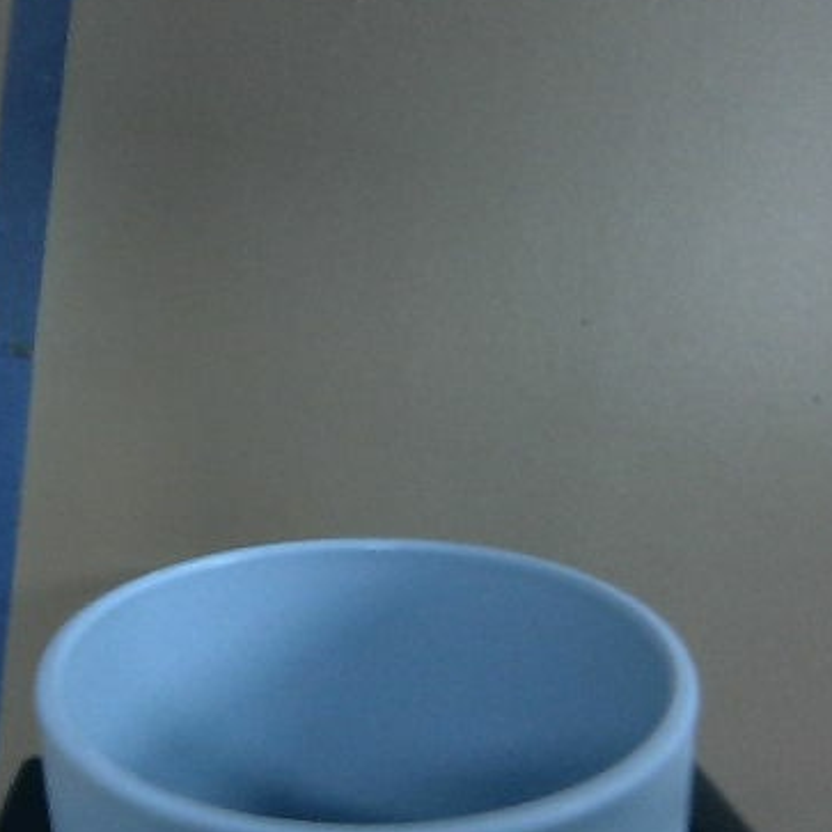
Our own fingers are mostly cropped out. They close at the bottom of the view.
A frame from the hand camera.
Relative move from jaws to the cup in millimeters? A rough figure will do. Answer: 4 millimetres left, 5 millimetres up, 4 millimetres forward.
